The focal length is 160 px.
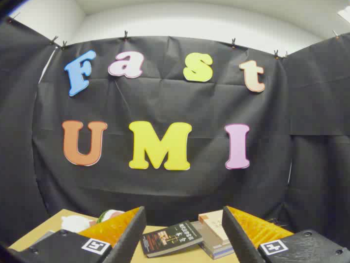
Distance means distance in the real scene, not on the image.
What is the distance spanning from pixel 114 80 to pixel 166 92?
0.383 meters

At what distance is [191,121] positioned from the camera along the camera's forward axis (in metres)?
0.965

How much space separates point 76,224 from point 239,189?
97.3 cm

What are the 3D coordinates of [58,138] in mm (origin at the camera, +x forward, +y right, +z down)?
(894, -834, 41)

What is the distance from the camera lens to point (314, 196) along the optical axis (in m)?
0.595

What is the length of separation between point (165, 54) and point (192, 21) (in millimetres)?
608

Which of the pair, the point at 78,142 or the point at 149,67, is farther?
the point at 149,67

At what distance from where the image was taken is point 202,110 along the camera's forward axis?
0.985m

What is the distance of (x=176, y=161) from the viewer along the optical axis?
91.0 cm

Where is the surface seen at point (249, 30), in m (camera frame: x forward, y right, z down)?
(1.129, 0.707, -1.193)

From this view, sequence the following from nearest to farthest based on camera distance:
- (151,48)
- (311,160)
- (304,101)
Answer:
(311,160) → (304,101) → (151,48)

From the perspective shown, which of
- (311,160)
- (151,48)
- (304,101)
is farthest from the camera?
(151,48)

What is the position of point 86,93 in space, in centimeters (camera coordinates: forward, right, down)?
(96.1, -62.6, -30.5)

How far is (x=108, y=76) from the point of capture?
99.4 cm

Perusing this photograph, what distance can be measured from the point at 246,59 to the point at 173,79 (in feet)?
2.107

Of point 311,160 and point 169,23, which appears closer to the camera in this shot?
point 311,160

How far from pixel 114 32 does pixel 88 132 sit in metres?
1.052

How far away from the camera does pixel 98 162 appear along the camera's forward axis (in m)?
0.891

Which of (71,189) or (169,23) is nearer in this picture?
(71,189)

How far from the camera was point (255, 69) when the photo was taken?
1.049m

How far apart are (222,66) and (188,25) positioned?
1.996ft

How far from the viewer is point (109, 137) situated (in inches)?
36.33

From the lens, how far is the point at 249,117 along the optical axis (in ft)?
3.158
